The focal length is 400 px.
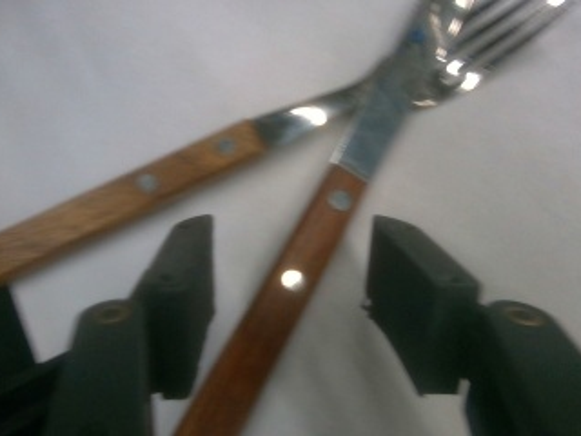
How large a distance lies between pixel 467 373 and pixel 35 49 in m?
0.176

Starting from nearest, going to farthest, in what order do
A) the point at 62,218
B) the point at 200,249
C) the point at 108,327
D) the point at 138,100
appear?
the point at 108,327
the point at 200,249
the point at 62,218
the point at 138,100

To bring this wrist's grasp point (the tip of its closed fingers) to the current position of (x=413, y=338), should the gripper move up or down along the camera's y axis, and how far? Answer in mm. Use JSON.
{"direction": "down", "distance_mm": 17}

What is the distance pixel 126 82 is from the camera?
0.461 ft

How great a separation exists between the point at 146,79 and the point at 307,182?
0.234 ft

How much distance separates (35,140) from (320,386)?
13.0 cm

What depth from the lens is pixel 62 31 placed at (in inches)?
5.76

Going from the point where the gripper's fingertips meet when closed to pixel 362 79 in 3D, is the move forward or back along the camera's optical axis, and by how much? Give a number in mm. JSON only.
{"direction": "forward", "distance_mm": 19}

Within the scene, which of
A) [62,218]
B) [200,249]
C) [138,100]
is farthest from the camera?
[138,100]

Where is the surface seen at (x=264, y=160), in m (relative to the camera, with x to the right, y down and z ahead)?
(-0.009, -0.019, 0.132)

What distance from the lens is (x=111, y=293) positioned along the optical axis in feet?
0.407

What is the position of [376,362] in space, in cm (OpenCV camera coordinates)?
(2.5, 4.2, 11.8)

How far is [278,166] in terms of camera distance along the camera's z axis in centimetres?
13.2

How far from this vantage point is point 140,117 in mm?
137

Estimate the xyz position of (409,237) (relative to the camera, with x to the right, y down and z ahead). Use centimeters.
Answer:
(2.5, 0.4, 8.7)

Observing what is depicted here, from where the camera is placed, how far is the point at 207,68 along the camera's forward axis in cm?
14.1

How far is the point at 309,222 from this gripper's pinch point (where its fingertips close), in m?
0.009

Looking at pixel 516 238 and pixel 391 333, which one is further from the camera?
pixel 516 238

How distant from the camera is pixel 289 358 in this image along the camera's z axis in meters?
0.119

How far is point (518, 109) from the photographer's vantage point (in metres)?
0.134

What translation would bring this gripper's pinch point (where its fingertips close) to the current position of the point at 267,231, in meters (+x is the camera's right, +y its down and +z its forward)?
(-0.006, -0.002, 0.014)

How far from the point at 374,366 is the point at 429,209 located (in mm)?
50

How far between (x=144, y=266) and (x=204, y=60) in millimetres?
77

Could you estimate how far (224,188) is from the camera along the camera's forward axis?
130 millimetres

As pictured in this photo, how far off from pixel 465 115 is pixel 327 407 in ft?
0.333

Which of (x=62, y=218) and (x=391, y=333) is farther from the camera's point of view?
(x=62, y=218)

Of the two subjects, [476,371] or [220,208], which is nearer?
[476,371]
